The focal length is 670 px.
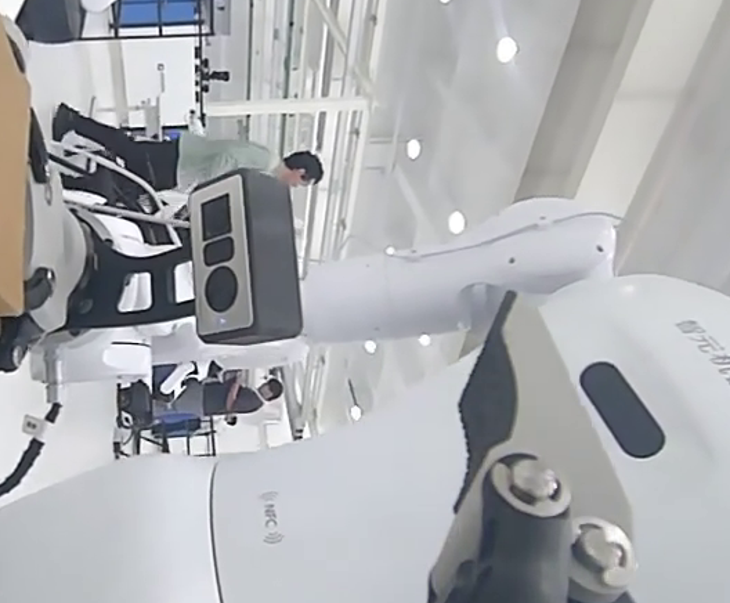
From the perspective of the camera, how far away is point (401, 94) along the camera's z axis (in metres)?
7.15

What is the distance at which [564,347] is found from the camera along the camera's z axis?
488 mm

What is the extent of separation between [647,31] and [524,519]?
5.85 m

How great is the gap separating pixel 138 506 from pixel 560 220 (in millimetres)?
435

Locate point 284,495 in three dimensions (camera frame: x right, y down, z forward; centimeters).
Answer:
(-5.3, 13.2, 45.5)

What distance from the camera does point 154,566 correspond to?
0.41m

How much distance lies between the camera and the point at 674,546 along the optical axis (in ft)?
1.26

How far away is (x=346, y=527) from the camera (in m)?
0.43

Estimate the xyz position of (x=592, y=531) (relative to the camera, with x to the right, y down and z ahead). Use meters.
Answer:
(0.028, 0.029, 0.095)

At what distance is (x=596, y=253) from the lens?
0.63 meters

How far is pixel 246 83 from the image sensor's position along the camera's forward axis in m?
6.43

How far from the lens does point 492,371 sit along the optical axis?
11.8cm

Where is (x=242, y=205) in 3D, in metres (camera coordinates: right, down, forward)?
(-0.046, -0.038, 0.256)

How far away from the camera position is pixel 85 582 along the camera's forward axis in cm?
40.0

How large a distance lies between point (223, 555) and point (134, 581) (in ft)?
0.19
